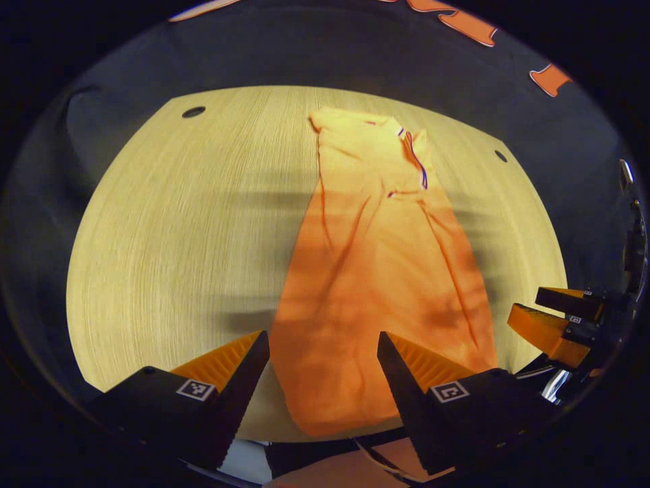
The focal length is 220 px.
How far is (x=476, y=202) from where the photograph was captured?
32.9cm

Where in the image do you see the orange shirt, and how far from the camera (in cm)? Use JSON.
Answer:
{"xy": [382, 285], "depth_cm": 23.3}

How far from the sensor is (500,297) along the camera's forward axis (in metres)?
0.255

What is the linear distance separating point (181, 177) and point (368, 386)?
412 mm

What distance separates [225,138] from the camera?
1.044ft

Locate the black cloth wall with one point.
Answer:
(114, 81)

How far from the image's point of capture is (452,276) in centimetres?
25.3

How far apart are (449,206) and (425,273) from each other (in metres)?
0.150

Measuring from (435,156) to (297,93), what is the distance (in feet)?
1.241

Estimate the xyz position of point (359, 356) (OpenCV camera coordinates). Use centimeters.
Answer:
(3.7, 13.4, 19.7)

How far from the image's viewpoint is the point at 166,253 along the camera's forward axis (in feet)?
0.718

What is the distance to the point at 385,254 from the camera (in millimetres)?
250

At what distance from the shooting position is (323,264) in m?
0.236

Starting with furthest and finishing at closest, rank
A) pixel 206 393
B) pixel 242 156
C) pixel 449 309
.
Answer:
pixel 242 156 → pixel 449 309 → pixel 206 393

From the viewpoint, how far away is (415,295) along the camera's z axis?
0.233 meters

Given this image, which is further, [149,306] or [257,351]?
[149,306]

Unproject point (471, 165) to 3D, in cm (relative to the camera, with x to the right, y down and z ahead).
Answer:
(33.4, -20.6, 38.3)

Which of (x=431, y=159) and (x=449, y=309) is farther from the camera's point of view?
(x=431, y=159)

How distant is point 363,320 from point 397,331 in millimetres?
44

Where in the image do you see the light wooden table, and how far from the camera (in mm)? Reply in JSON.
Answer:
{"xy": [175, 237], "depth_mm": 229}
